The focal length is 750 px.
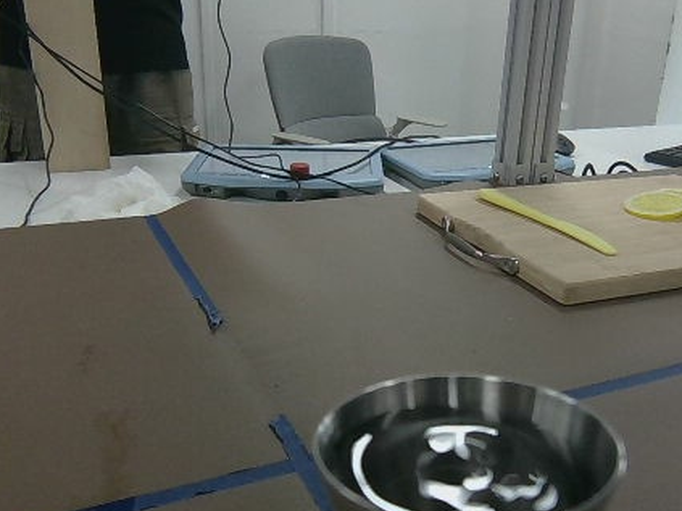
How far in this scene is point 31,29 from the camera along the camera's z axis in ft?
3.797

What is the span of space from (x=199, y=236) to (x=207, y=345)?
20.0 cm

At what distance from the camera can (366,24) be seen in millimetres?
2742

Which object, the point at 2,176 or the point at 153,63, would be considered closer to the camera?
the point at 2,176

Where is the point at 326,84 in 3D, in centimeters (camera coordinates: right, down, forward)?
(-4.2, -52.6, 235.5)

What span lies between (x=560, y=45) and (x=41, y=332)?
0.567 m

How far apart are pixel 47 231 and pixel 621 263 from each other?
46.8 cm

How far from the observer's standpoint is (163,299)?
1.713 feet

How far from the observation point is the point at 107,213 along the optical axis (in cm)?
97.5

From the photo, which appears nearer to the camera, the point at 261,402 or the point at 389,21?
the point at 261,402

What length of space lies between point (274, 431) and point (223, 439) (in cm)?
2.5

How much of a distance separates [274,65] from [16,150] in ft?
2.769

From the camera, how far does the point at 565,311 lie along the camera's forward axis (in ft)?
1.678

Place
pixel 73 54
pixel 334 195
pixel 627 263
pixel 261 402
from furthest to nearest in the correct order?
pixel 73 54
pixel 334 195
pixel 627 263
pixel 261 402

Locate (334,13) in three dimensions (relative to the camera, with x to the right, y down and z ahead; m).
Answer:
(-0.020, -0.844, 2.682)

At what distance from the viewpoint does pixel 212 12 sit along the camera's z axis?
251.8 cm

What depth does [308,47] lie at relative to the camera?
7.504 feet

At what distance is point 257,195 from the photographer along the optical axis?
3.635 ft

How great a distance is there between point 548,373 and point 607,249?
18.5 centimetres

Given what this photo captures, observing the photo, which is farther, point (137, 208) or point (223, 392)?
point (137, 208)

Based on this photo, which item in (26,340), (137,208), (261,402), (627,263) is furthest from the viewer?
(137,208)

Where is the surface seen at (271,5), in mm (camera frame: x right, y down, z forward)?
(-229, -836, 2588)

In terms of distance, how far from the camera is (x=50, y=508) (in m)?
0.317
